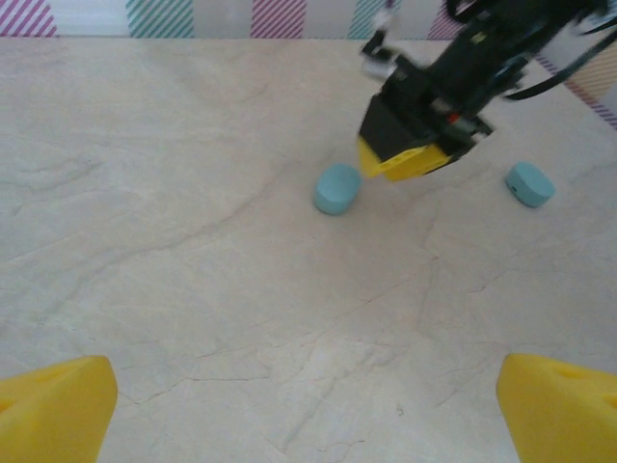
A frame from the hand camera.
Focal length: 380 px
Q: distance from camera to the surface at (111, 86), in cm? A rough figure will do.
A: About 45 cm
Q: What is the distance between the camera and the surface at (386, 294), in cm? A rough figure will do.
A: About 35 cm
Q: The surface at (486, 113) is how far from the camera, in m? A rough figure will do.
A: About 0.58 m
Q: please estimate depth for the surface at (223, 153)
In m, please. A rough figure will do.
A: About 0.42 m
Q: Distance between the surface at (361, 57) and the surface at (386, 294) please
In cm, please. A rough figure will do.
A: About 42 cm
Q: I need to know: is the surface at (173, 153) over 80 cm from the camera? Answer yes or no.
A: No
